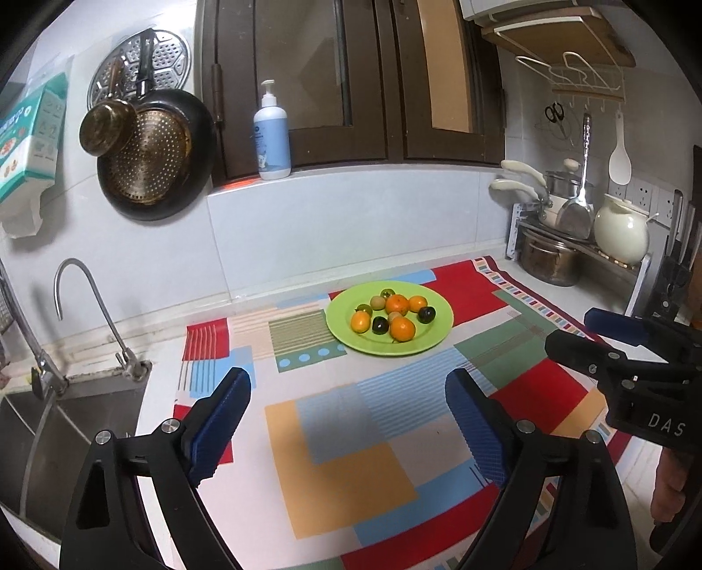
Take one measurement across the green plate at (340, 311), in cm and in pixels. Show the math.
True span ≈ 21.6 cm
Edges: (326, 318), (453, 318)
Apparent span = 453 - 326 = 127 px
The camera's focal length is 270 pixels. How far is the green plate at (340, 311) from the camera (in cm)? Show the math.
Depth = focal length × true span / apparent span = 270 × 21.6 / 127 = 45.9 cm
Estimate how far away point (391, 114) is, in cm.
47.7
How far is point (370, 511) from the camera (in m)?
0.199
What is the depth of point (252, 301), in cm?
49.0
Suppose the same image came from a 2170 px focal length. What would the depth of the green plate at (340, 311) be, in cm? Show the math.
Depth = focal length × true span / apparent span = 2170 × 21.6 / 127 = 369.1 cm
